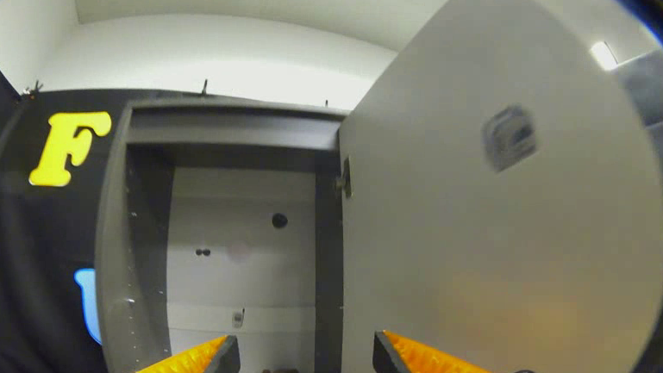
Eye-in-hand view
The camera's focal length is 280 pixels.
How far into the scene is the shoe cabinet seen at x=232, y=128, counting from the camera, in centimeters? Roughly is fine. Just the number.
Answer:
36
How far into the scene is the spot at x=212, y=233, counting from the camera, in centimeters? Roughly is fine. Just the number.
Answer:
55
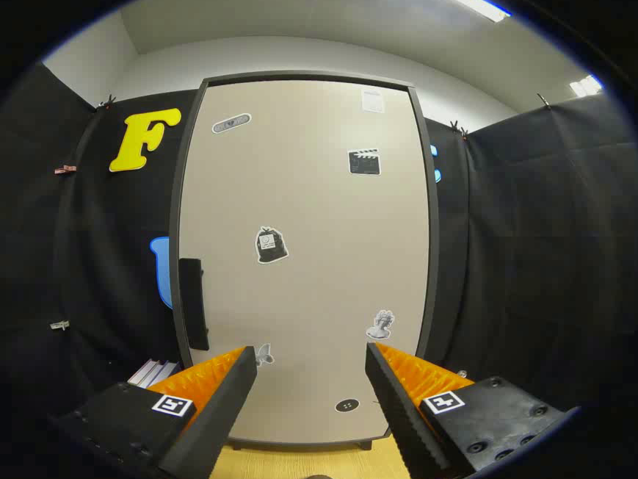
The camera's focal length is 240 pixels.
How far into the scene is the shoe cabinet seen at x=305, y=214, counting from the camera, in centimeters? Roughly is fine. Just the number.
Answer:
31
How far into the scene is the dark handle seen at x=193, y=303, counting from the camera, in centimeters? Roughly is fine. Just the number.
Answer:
28
